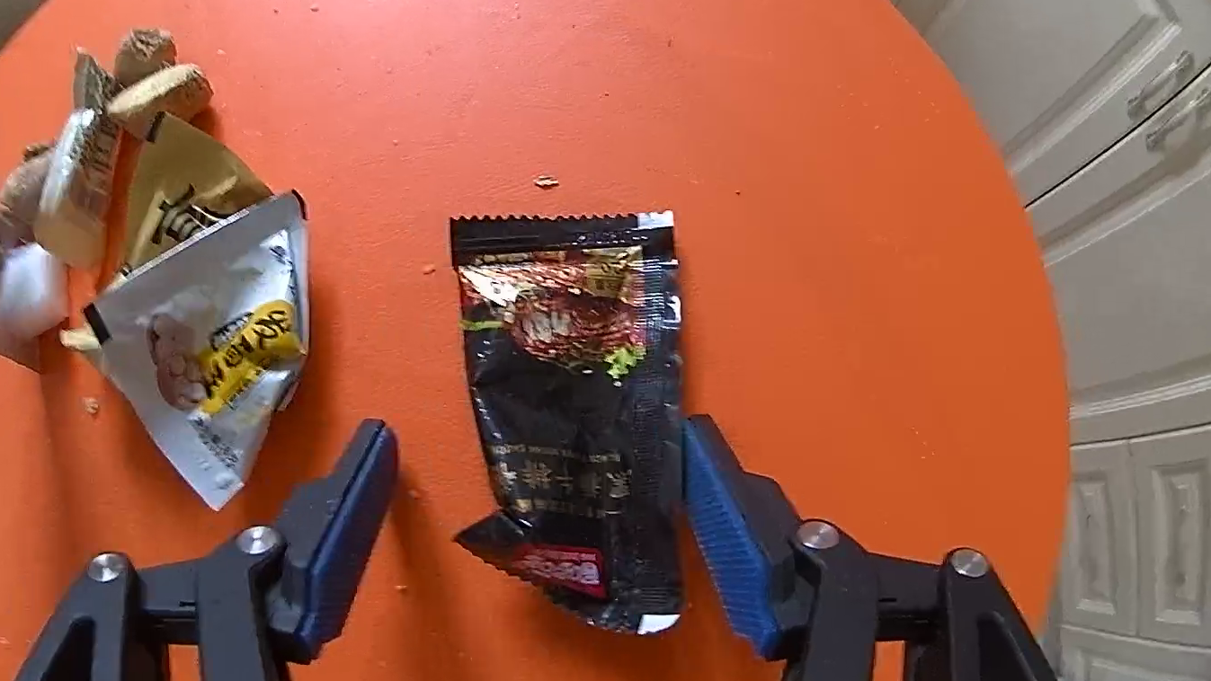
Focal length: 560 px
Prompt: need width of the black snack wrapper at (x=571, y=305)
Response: Looks like 4.1 centimeters.

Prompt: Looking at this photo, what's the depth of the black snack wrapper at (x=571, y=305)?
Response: It's about 11.4 centimeters away.

